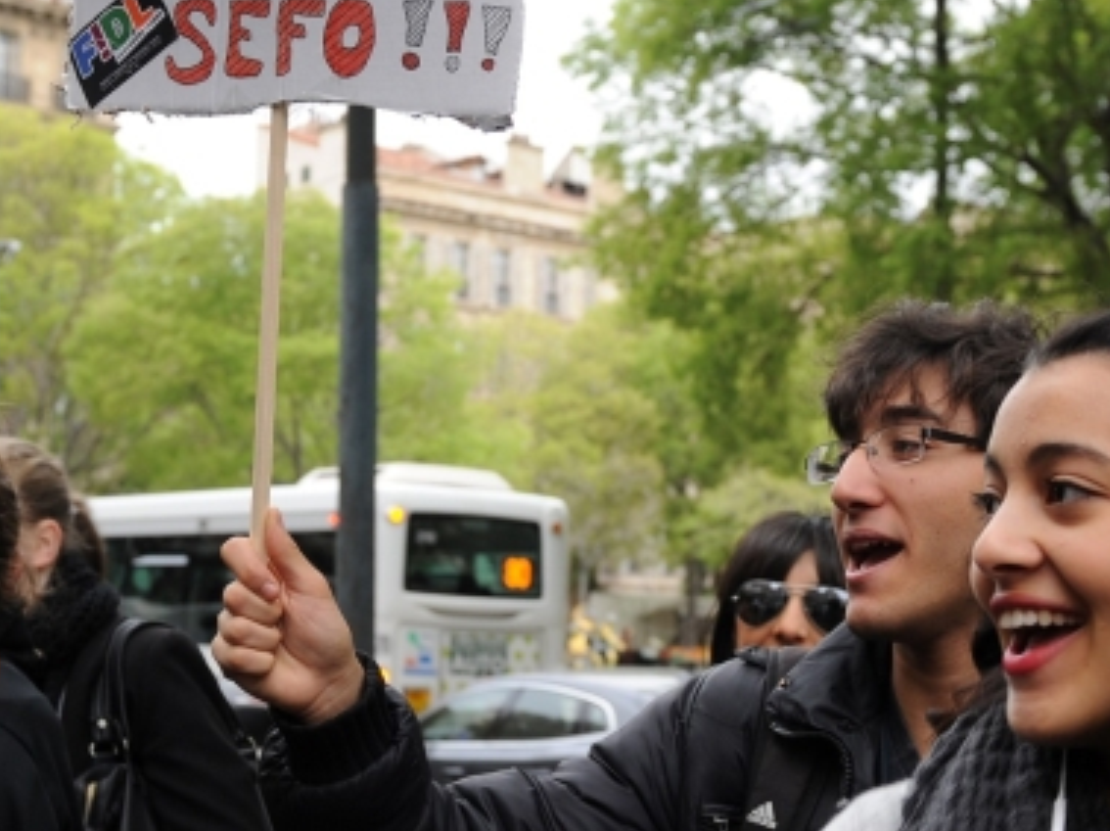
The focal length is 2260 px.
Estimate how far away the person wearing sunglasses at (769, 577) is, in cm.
461.3
